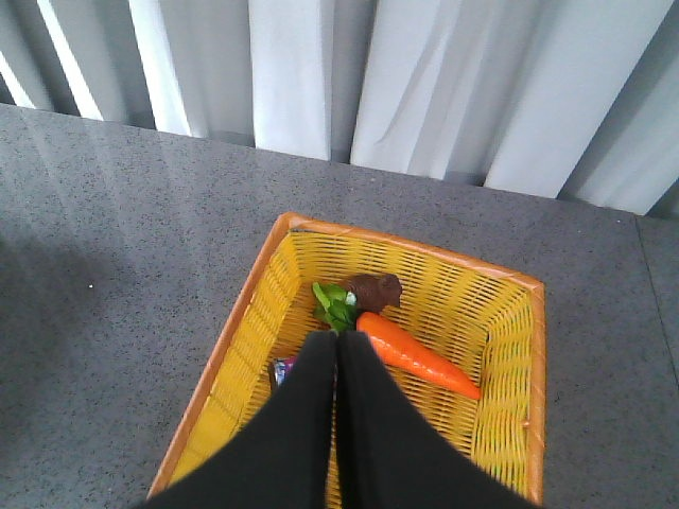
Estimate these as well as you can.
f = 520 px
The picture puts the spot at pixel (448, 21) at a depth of 50.6 cm.
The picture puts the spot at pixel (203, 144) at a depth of 70.1 cm.
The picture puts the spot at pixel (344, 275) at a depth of 56.8 cm.
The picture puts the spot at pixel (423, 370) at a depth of 49.9 cm.
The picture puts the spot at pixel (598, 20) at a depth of 48.9 cm.
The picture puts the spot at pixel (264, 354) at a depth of 51.3 cm.
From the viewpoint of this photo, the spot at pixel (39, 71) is 70.3 cm away.
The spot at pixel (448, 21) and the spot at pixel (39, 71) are 54.0 cm apart.
